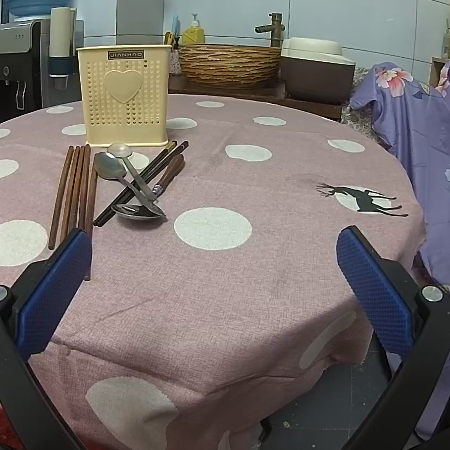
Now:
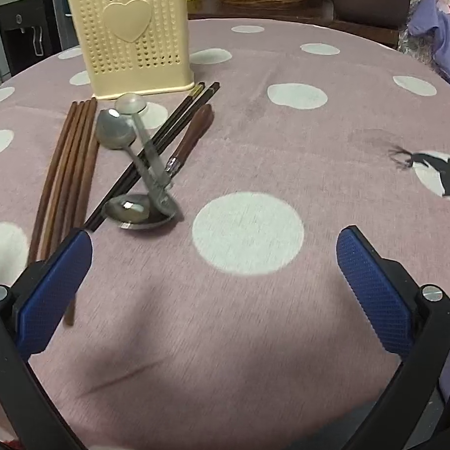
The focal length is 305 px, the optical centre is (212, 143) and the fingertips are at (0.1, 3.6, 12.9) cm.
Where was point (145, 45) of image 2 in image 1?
[133, 106]
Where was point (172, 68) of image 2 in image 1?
[153, 127]
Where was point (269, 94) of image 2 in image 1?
[226, 151]
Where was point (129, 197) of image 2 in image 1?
[128, 206]
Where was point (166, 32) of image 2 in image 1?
[151, 98]
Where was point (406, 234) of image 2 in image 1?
[326, 232]
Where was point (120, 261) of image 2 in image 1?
[123, 242]
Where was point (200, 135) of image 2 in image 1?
[175, 174]
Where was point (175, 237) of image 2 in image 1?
[162, 230]
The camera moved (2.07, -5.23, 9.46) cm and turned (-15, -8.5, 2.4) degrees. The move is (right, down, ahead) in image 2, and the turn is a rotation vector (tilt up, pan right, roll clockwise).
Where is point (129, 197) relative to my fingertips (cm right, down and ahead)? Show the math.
Match in image 1: (128, 206)
Lens distortion: small
Corrected for the turn = (128, 206) rotated by (15, 8.5, -2.4) degrees = (177, 127)
Disparity in y = 127 - 197 = -70 px
Pixels from centre = 127 - 143 = -16 px
Depth = (focal length * move down - pixels from centre * move ahead) / disparity = (305 * (-5.23) - (-16) * 9.46) / (-70) = (-1595.15 - (-151.36)) / (-70) = -1443.79 / (-70) = 20.6 cm
Right of the camera ~ -5.8 cm
Down from the camera ~ 3.8 cm
From the fingertips = (right, down, depth) - fingertips = (-5.8, 3.8, 20.6) - (0.1, 3.6, 12.9) = (-5.9, 0.2, 7.7) cm
Between the fingers? no
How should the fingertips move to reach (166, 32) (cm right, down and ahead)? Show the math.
Match in image 1: (151, 98)
Lens distortion: small
Corrected for the turn = (151, 98) rotated by (15, 8.5, -2.4) degrees = (191, 15)
Disparity in x = 191 - 166 = 25 px
Pixels from centre = 191 - 212 = -21 px
Depth = (focal length * move right - pixels from centre * move ahead) / disparity = (305 * 2.07 - (-21) * 9.46) / 25 = (631.35 - (-198.66)) / 25 = 830.01 / 25 = 33.2 cm
Right of the camera ~ -5.3 cm
Down from the camera ~ -12.7 cm
From the fingertips = (right, down, depth) - fingertips = (-5.3, -12.7, 33.2) - (0.1, 3.6, 12.9) = (-5.4, -16.3, 20.3) cm
Between the fingers? no
